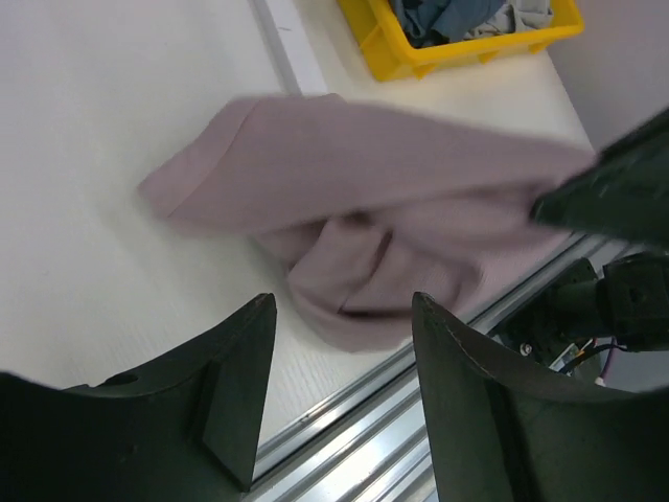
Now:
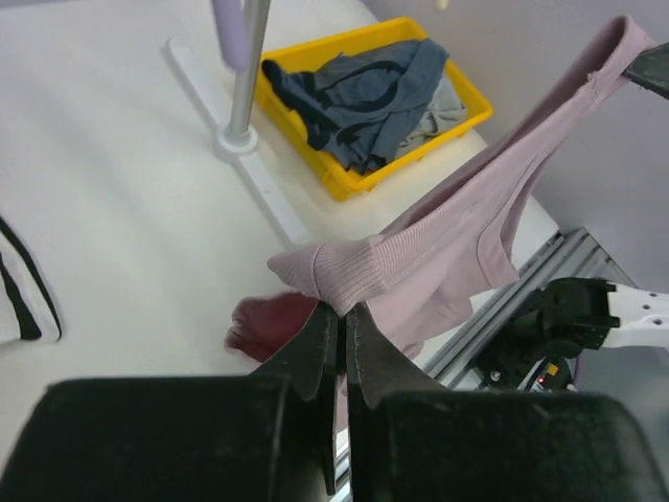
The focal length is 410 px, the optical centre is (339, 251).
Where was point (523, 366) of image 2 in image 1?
[557, 345]
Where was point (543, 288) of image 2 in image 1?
[592, 259]
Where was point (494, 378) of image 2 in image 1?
[524, 352]
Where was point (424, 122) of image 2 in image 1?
[500, 17]
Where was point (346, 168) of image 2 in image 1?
[402, 28]
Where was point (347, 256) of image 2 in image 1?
moved
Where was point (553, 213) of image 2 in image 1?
hidden
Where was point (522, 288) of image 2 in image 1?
[564, 253]
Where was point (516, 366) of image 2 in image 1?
[550, 343]
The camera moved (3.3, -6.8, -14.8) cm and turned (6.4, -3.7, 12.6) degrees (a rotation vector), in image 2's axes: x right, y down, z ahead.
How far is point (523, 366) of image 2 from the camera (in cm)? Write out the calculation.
Match in image 1: (557, 345)
Lens distortion: small
Corrected for the turn = (557, 345) rotated by (-6.4, 3.7, -12.6) degrees = (620, 342)
Shift in x = 620 - 523 = 97 px
Pixels from centre = 620 - 339 = 281 px
Depth = (focal length × move right - pixels from centre × move ahead) / shift = (410 × 3.3 - 281 × (-14.8)) / 97 = (1353 - (-4158.8)) / 97 = 5511.8 / 97 = 56.8 cm
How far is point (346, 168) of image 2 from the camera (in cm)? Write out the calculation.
Match in image 1: (402, 28)
Lens distortion: small
Corrected for the turn = (402, 28) rotated by (-6.4, 3.7, -12.6) degrees = (382, 72)
Shift in y = 72 - 168 = -96 px
Pixels from centre = 72 - 251 = -179 px
Depth = (focal length × move down - pixels from centre × move ahead) / shift = (410 × (-6.8) - (-179) × (-14.8)) / (-96) = (-2788 - 2649.2) / (-96) = -5437.2 / (-96) = 56.6 cm
